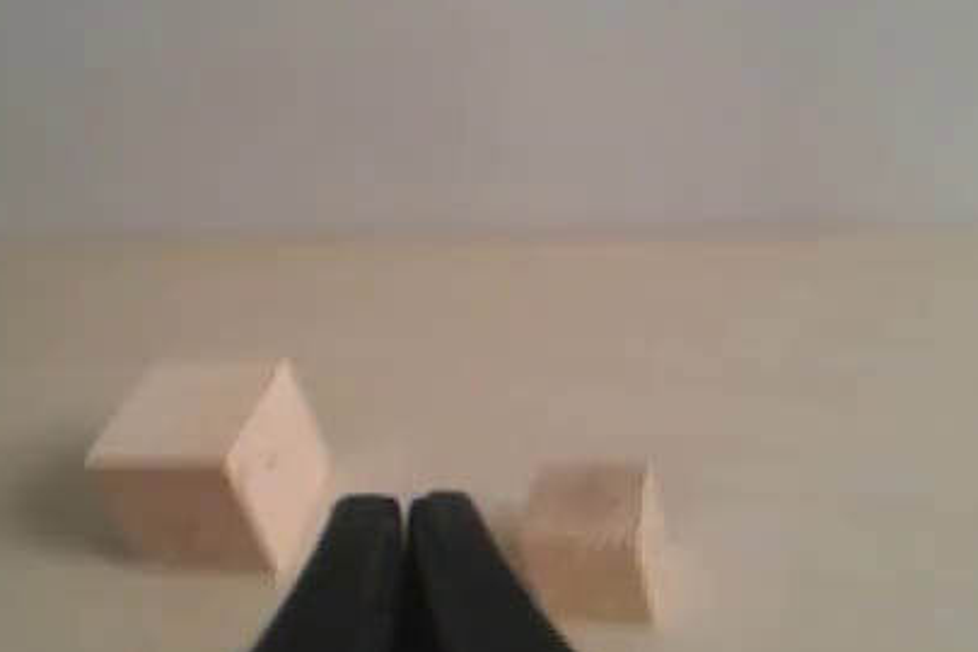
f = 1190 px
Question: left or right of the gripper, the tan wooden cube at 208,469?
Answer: Left.

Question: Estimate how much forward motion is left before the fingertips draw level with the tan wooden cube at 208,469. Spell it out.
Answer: Fifteen inches.

